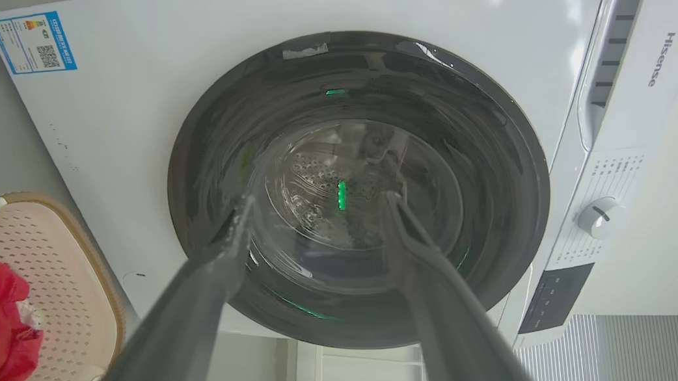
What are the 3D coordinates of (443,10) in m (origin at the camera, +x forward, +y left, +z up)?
(0.314, -0.104, 0.180)

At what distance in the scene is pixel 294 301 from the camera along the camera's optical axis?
53.2 centimetres

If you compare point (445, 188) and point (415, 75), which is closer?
point (415, 75)

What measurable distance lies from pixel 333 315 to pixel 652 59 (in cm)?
53.4

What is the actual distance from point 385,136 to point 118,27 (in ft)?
1.156

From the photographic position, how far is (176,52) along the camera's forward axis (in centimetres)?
36.0

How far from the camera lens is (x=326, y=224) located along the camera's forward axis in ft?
1.778

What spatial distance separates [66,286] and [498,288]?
0.614m

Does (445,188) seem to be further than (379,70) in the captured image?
Yes

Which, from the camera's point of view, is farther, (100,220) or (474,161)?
(100,220)

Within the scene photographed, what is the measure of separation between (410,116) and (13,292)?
1.899 ft

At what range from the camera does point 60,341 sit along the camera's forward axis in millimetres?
441

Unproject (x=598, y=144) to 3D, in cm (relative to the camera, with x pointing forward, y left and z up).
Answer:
(38.8, -31.3, 5.6)

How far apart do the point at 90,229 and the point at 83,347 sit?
0.672 ft

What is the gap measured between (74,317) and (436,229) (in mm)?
552

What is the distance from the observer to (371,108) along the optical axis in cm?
36.5

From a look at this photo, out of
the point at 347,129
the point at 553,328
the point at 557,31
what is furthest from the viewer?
the point at 553,328

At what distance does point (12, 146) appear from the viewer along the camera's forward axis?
0.422 meters

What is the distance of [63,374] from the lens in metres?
0.417

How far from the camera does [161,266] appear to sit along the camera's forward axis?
0.564 m

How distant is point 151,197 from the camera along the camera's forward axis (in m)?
0.481

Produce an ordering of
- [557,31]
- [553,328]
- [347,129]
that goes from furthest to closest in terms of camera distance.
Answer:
[553,328] → [347,129] → [557,31]

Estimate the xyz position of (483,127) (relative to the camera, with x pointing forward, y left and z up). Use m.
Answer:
(0.354, -0.158, 0.069)
